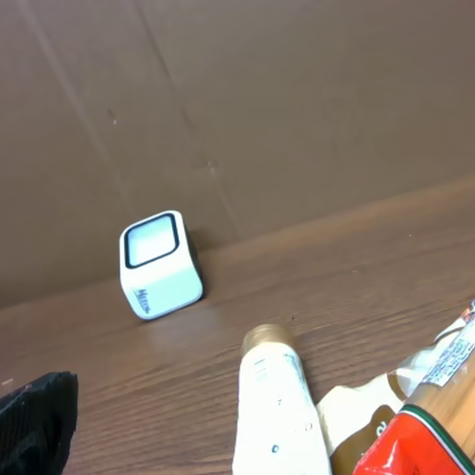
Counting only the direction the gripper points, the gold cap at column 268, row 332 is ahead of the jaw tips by 218 mm.
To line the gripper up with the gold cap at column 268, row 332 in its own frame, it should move 14 mm to the left and 146 mm down.
